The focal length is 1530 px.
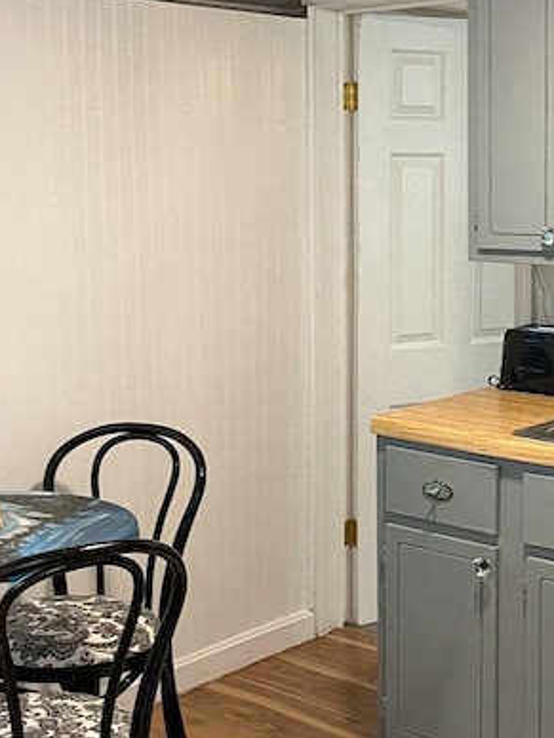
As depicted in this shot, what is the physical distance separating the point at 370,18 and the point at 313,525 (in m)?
1.58

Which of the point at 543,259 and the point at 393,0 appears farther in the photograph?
the point at 393,0

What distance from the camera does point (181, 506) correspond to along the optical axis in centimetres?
450

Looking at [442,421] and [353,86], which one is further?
[353,86]

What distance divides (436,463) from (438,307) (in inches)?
56.3

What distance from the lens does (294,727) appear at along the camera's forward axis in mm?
4186

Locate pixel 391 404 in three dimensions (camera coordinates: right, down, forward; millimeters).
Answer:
(369, 114, 4938)

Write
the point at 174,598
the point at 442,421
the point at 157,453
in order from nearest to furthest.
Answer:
1. the point at 174,598
2. the point at 442,421
3. the point at 157,453

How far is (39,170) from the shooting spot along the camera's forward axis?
3986 millimetres

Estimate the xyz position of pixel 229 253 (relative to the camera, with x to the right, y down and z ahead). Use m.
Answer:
(-0.14, -0.33, 4.52)

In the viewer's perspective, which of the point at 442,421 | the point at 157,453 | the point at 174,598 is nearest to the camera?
the point at 174,598

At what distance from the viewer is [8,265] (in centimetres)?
393

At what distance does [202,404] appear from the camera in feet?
14.7

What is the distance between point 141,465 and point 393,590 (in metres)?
0.91

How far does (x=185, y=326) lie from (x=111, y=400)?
1.13 feet

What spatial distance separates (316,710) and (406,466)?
3.23 feet

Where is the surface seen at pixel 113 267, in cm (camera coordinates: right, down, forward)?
(-44, -27, 418)

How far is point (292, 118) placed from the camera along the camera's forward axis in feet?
15.3

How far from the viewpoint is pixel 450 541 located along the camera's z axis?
3606 mm

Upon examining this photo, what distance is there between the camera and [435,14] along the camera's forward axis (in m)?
4.84

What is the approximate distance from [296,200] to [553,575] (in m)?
1.73

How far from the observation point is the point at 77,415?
4125mm
